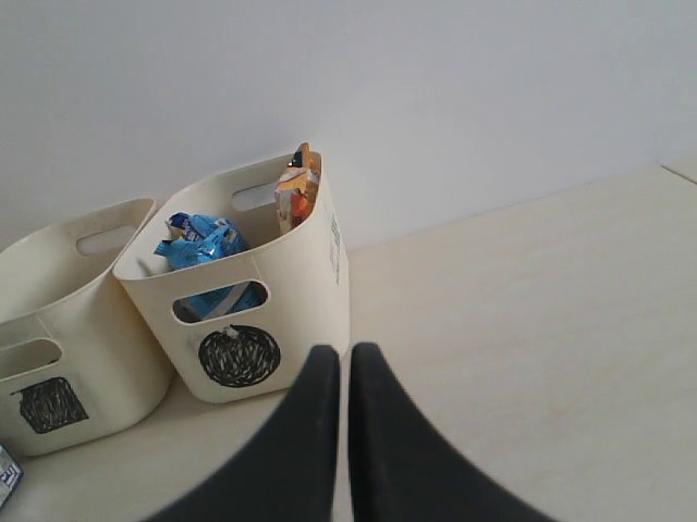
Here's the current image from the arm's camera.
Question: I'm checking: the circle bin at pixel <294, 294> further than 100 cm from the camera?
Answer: No

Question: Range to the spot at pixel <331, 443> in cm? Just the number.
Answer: 8.1

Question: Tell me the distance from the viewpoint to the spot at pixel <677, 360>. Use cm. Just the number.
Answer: 37.9

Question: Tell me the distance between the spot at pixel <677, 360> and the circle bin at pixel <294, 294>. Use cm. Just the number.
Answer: 28.0

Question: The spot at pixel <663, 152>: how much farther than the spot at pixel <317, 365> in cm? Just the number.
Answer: 53.1

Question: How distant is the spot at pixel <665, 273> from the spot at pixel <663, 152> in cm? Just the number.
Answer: 23.4

